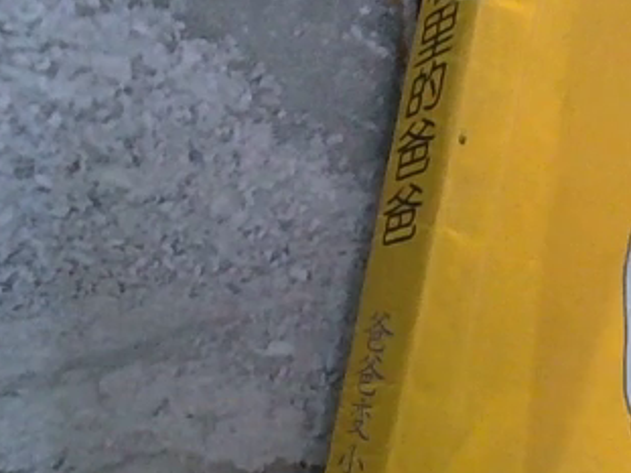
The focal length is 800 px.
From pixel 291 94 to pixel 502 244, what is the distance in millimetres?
31

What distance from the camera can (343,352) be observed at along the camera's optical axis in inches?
3.92

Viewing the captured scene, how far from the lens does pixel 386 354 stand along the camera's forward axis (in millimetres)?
88

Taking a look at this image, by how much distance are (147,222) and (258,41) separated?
25mm

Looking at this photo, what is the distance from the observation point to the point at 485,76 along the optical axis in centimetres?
9.0

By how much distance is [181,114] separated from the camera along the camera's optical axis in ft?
0.30

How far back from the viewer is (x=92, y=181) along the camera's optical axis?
0.289ft

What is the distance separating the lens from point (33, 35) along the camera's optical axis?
8.7 cm

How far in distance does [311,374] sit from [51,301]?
3.1 cm

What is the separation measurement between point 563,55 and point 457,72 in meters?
0.02

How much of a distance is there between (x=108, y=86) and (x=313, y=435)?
47mm

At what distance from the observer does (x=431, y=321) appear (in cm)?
8.7

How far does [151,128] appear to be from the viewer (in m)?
0.09

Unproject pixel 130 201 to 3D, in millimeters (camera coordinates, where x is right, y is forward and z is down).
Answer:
(-20, 90, -4)

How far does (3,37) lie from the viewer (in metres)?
0.09

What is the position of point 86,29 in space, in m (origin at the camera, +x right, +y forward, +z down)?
(-0.024, 0.089, -0.022)

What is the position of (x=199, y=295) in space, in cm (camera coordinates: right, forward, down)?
(-1.3, 9.2, 0.7)

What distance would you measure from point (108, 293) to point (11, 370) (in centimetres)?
1.3
